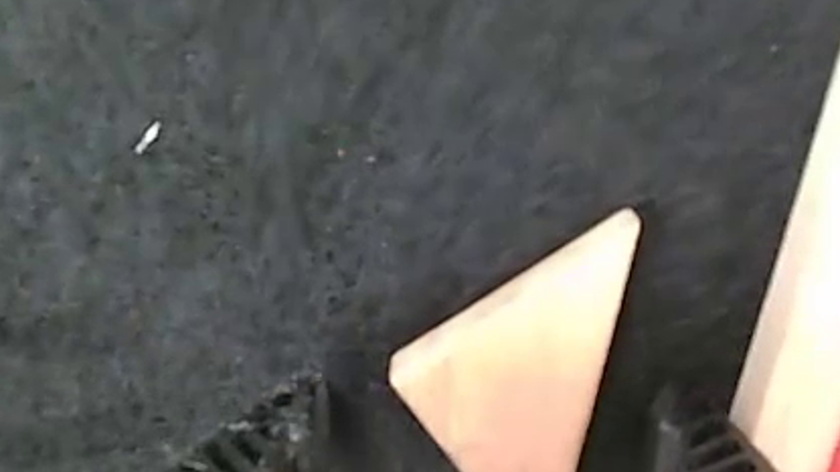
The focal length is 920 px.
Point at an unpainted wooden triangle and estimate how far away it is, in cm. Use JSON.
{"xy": [521, 383], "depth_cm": 12.1}
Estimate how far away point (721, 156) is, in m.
0.109
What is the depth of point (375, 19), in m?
0.107
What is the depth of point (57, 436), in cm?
13.1
